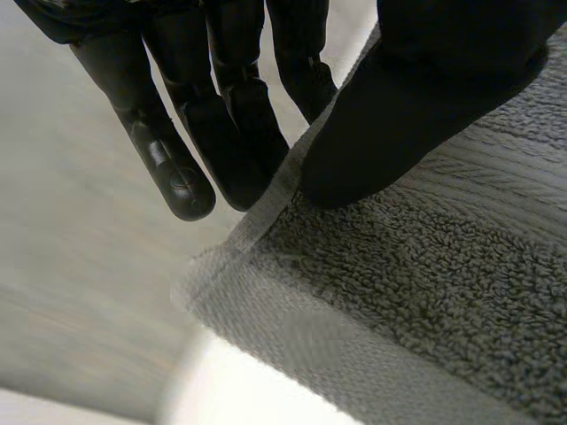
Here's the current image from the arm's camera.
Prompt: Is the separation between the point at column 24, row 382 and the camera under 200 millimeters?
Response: No

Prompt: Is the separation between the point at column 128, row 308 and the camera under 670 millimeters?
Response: Yes

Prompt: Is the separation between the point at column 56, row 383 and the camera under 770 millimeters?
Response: Yes

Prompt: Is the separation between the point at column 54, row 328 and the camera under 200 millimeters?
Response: No

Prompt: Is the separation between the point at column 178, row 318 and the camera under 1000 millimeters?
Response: Yes

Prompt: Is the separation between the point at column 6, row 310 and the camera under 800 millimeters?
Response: Yes

